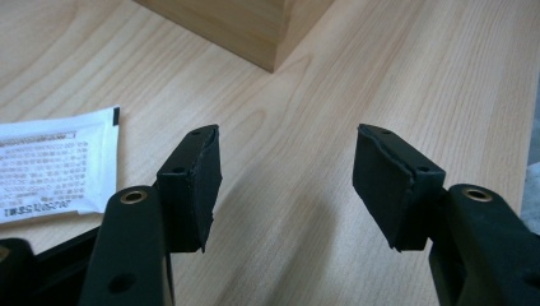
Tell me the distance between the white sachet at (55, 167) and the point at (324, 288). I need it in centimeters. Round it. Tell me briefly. The distance of the white sachet at (55, 167) from the point at (324, 288) is about 11 centimeters.
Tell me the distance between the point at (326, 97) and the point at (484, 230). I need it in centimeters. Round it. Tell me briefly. The distance of the point at (326, 97) from the point at (484, 230) is about 10 centimeters.
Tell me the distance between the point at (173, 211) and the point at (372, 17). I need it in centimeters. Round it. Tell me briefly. The distance of the point at (173, 211) from the point at (372, 17) is about 18 centimeters.
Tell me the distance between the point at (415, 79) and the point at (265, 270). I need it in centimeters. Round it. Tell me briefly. The distance of the point at (415, 79) from the point at (265, 270) is about 13 centimeters.
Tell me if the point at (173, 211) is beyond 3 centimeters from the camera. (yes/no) yes
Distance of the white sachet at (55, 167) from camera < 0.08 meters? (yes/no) no
